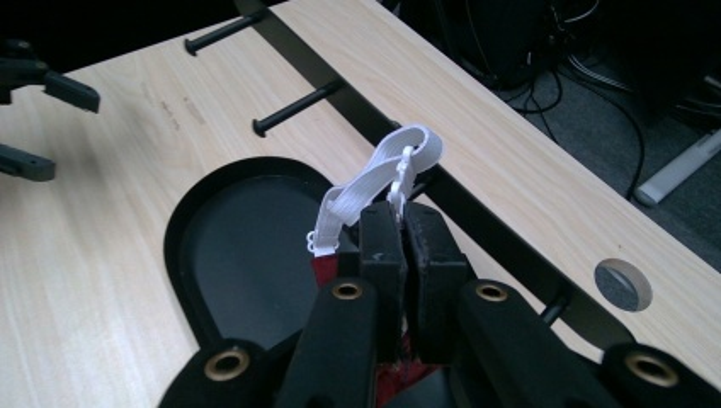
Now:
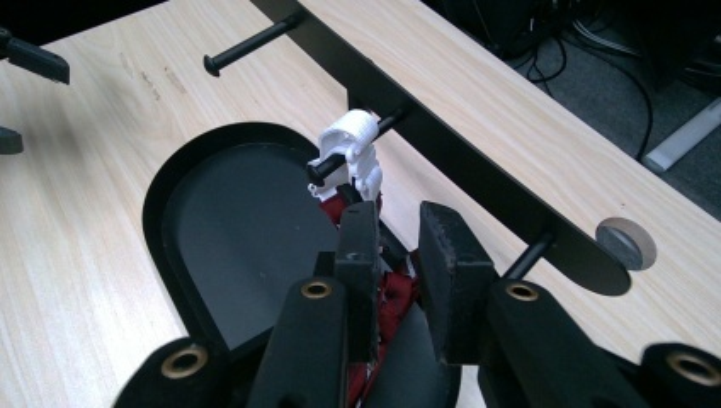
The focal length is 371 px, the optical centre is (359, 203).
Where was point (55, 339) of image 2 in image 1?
[72, 364]
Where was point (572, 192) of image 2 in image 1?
[571, 233]
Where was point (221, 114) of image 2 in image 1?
[239, 146]
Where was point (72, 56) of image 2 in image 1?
[96, 84]
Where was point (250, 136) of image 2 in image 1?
[267, 169]
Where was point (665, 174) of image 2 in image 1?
[657, 206]
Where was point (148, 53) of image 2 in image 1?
[169, 83]
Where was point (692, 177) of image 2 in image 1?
[683, 210]
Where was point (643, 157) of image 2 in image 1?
[635, 189]
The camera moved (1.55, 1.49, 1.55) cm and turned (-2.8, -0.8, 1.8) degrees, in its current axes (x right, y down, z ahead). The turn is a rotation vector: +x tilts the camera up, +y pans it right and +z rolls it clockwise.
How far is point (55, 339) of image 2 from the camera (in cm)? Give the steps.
Match in image 1: (72, 364)
Lens distortion: small
With the camera's turn undone = (72, 364) rotated by (2.8, 0.8, -1.8) degrees = (91, 350)
Shift in x = 91 - 55 = 36 px
Pixels from centre = 91 - 359 = -268 px
Depth = (focal length * move right - pixels from centre * move ahead) / shift = (371 * 1.55 - (-268) * 1.55) / 36 = (575.05 - (-415.4)) / 36 = 990.45 / 36 = 27.5 cm
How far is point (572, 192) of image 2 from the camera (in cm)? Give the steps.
Match in image 1: (571, 233)
Lens distortion: small
With the camera's turn undone = (571, 233) rotated by (2.8, 0.8, -1.8) degrees = (578, 208)
Shift in y = 208 - 192 = 16 px
Pixels from centre = 208 - 203 = 5 px
Depth = (focal length * move down - pixels from centre * move ahead) / shift = (371 * 1.49 - 5 * 1.55) / 16 = (552.79 - 7.75) / 16 = 545.04 / 16 = 34.1 cm
